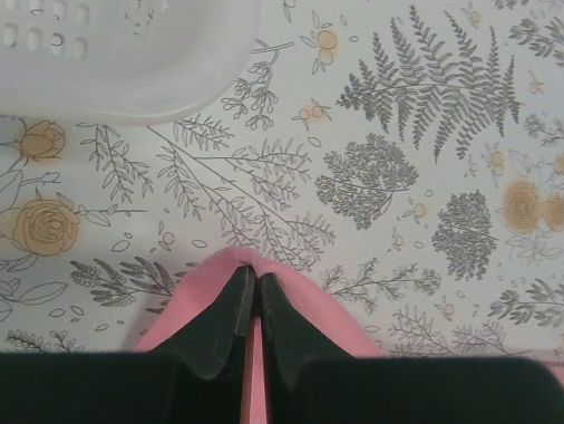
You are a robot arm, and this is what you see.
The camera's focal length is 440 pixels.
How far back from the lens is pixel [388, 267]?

279 millimetres.

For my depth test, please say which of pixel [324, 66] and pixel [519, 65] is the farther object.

Pixel [519, 65].

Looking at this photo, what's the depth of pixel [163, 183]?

219 millimetres.

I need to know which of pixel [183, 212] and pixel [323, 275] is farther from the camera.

Pixel [323, 275].

